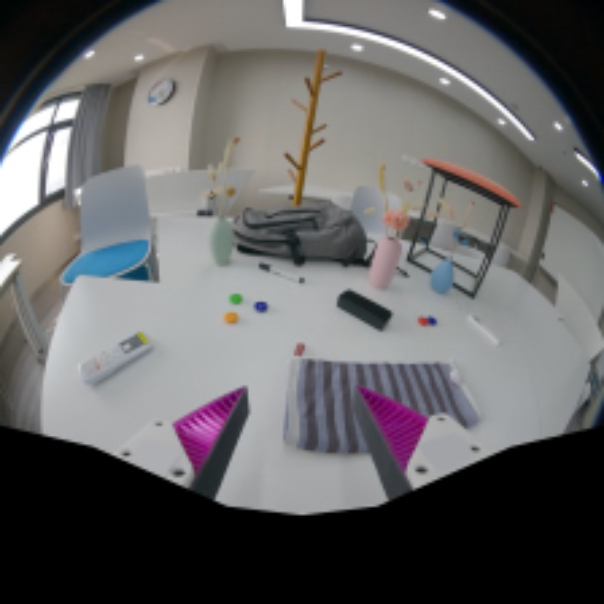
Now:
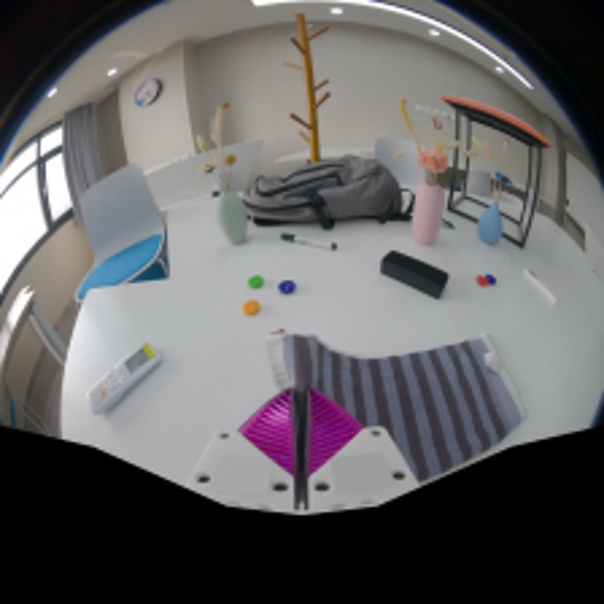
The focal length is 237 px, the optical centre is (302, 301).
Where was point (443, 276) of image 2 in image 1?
[387, 314]
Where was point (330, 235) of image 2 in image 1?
[299, 271]
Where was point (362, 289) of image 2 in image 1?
[320, 317]
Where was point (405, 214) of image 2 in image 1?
[367, 260]
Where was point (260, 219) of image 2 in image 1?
[243, 247]
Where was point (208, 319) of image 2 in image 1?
[195, 321]
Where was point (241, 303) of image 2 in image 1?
[223, 313]
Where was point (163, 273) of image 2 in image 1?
[148, 277]
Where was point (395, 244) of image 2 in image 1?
[353, 284]
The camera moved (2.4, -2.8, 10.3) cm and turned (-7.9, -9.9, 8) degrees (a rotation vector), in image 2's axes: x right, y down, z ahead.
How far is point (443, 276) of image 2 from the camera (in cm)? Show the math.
Same point in image 1: (387, 314)
Lens distortion: too large to triangulate
Depth ≈ 37.1 cm
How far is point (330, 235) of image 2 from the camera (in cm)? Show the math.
Same point in image 1: (299, 271)
Lens distortion: small
Corrected for the turn = (299, 271) rotated by (7.9, 9.9, -8) degrees = (334, 234)
Disparity in x = 334 − 330 = 4 px, too small to triangulate
Depth ≈ 57.5 cm
